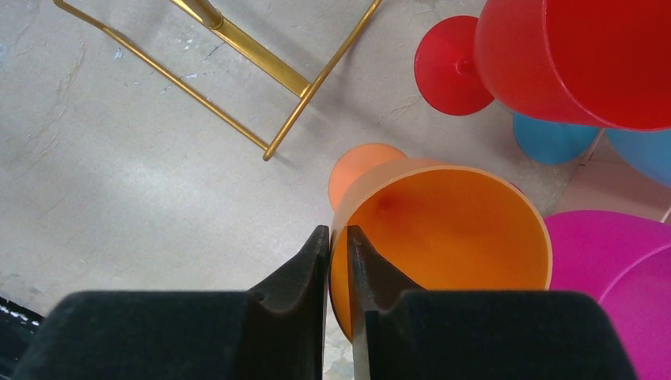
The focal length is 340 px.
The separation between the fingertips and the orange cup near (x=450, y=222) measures 6.2 centimetres.
